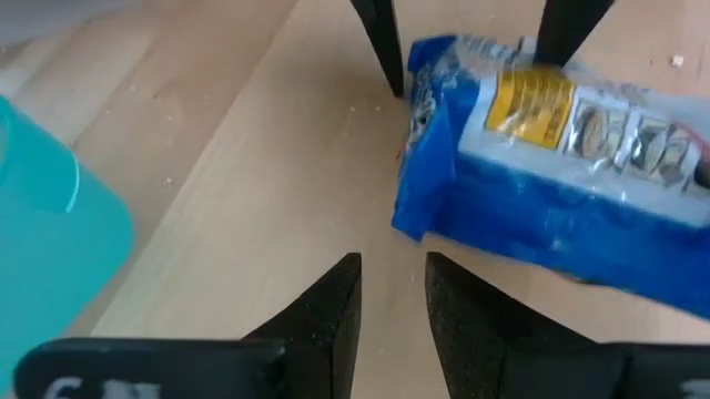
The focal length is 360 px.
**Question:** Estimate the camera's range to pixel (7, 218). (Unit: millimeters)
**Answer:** 79 mm

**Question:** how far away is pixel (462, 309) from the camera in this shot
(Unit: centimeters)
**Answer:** 7.5 cm

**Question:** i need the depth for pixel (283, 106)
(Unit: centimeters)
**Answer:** 15.9 cm

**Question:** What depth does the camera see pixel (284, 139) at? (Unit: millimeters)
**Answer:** 154 mm

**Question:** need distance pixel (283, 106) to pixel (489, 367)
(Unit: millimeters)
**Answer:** 132 mm

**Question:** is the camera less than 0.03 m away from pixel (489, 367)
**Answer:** no

